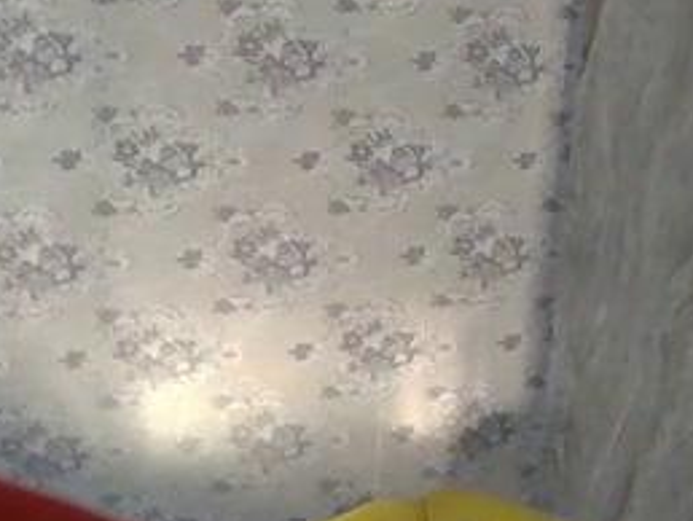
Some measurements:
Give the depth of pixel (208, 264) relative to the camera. 23.9 inches.
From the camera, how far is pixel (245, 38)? 22.4 inches.
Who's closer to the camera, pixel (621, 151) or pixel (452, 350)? Pixel (621, 151).
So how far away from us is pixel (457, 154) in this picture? 24.0 inches.
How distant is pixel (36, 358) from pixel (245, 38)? 8.5 inches.
